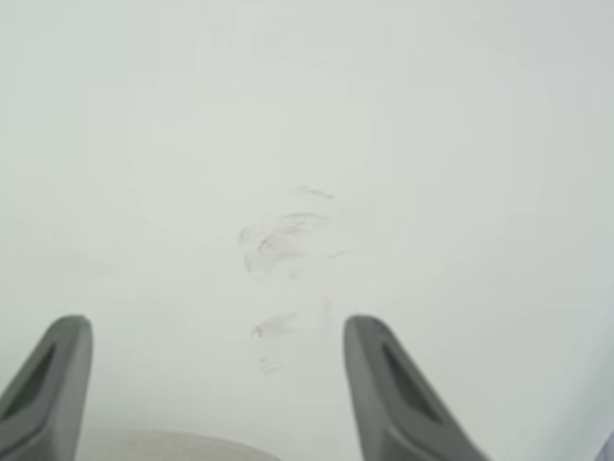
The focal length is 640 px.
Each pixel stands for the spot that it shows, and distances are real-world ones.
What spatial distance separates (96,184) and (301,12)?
21.5cm

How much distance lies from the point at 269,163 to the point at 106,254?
16.4cm

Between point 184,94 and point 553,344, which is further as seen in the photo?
point 553,344

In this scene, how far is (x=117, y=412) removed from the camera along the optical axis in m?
0.60

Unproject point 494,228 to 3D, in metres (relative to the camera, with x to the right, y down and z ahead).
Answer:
(0.178, 0.000, 0.654)

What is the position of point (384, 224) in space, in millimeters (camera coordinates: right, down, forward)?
(70, -4, 618)

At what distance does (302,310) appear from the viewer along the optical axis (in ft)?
2.05

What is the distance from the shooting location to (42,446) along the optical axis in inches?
2.98

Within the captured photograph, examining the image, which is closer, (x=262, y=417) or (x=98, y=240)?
(x=98, y=240)

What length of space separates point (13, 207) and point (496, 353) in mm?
513

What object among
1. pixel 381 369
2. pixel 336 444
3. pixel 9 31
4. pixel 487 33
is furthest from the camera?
pixel 336 444

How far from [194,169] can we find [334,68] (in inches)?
5.62

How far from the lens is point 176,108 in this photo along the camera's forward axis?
0.53 metres

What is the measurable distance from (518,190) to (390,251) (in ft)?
0.43

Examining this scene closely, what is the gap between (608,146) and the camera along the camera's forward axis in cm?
65.1

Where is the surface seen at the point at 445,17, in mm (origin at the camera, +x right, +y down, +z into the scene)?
(110, -173, 567)

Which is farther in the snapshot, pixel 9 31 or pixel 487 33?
pixel 487 33

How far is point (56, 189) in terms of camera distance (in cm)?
51.7

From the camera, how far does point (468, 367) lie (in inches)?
27.95

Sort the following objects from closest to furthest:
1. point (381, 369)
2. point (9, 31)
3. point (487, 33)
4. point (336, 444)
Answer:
point (381, 369) < point (9, 31) < point (487, 33) < point (336, 444)

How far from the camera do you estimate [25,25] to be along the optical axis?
0.47 metres

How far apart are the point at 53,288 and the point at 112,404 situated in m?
0.14

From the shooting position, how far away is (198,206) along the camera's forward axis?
22.03 inches
